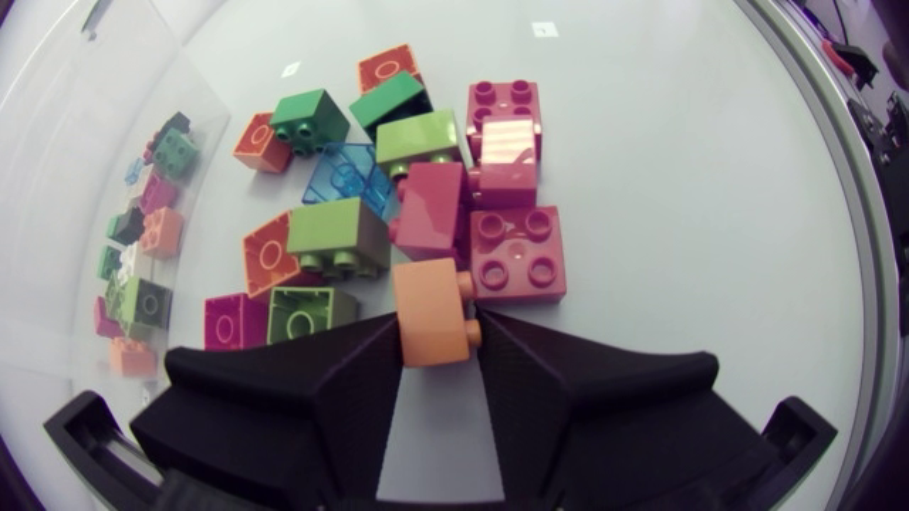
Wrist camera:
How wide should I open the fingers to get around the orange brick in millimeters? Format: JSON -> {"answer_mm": 21}
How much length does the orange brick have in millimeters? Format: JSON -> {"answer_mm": 32}
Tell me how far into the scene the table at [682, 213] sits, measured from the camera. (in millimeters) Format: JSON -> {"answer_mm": 112}
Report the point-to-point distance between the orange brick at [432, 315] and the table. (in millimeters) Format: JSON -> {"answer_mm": 114}
